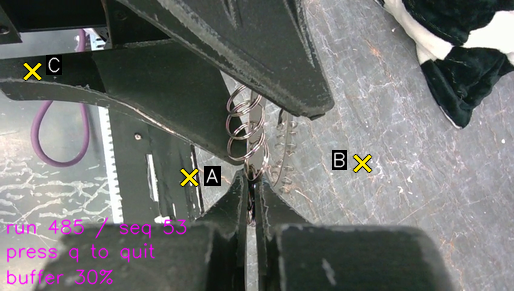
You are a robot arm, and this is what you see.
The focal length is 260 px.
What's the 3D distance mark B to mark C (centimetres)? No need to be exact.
43 centimeters.

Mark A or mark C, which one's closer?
Mark C.

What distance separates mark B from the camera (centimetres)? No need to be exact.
44 centimeters.

